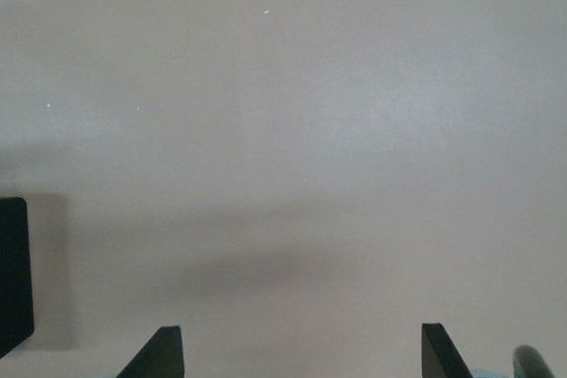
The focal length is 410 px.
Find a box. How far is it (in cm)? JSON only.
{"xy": [7, 267], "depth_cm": 57.6}
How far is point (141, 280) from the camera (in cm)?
63.8
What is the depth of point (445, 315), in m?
0.631
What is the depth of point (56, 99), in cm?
61.6
